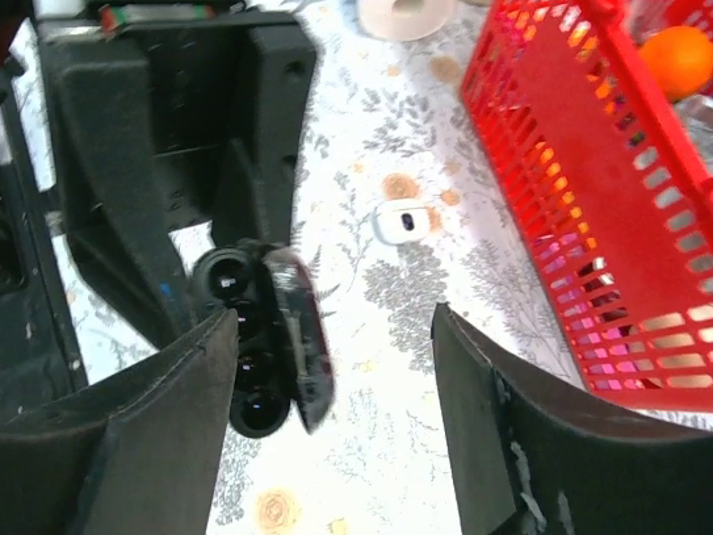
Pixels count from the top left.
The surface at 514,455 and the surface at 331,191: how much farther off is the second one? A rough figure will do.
Close to 44 centimetres.
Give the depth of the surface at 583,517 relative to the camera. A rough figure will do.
About 6 centimetres from the camera.
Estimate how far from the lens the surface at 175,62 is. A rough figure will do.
Its depth is about 14 centimetres.
